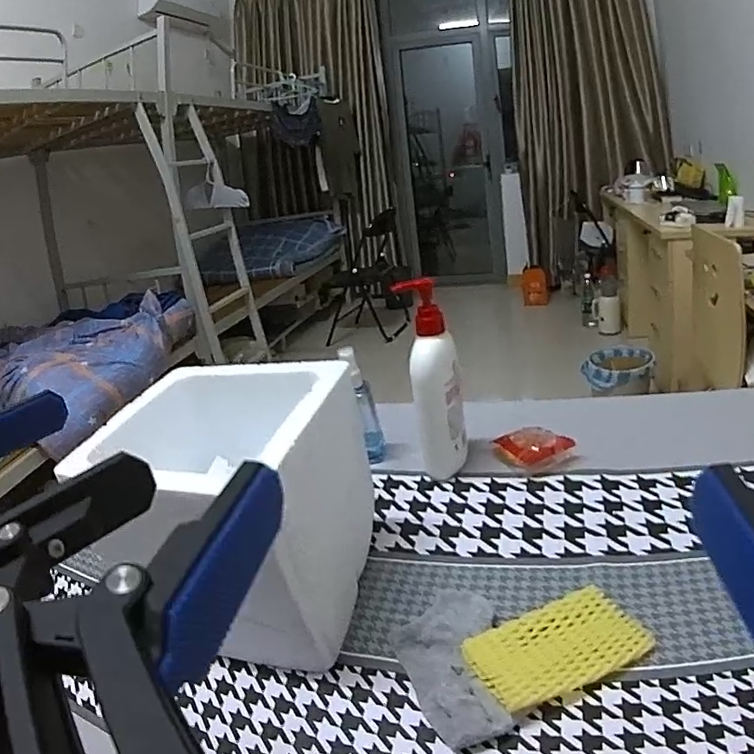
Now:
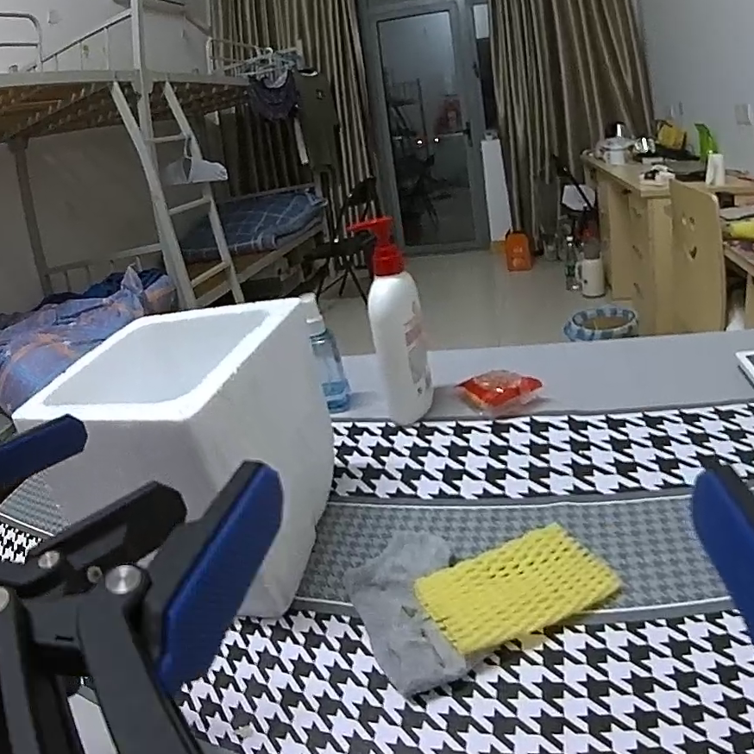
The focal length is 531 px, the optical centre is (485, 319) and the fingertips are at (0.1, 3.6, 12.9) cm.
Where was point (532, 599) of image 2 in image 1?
[574, 659]
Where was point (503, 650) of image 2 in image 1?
[545, 705]
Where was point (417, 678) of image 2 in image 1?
[467, 733]
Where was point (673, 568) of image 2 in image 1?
[702, 628]
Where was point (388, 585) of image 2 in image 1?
[433, 643]
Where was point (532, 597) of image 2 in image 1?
[574, 657]
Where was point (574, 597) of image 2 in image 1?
[612, 656]
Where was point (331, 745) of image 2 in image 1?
out of view
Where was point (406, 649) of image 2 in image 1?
[455, 706]
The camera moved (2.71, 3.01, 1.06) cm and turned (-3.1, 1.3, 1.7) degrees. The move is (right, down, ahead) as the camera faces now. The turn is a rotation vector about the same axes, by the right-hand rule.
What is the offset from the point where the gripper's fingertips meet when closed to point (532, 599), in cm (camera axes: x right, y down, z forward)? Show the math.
Same point in image 1: (574, 659)
Lens distortion: too large to triangulate
Depth by eye ≈ 27.8 cm
Right of the camera ≈ 2.7 cm
Down from the camera ≈ 16.4 cm
Offset = (right, down, depth) − fingertips = (2.7, 16.4, 27.8) − (0.1, 3.6, 12.9) = (2.6, 12.8, 14.9) cm
Would closing now pinch that exact spot? no
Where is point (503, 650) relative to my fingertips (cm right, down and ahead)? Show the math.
Same point in image 1: (545, 705)
Lens distortion: too large to triangulate
Depth by eye ≈ 26.3 cm
Right of the camera ≈ 1.0 cm
Down from the camera ≈ 19.1 cm
Offset = (right, down, depth) − fingertips = (1.0, 19.1, 26.3) − (0.1, 3.6, 12.9) = (0.9, 15.5, 13.4) cm
Would closing now pinch that exact spot? no
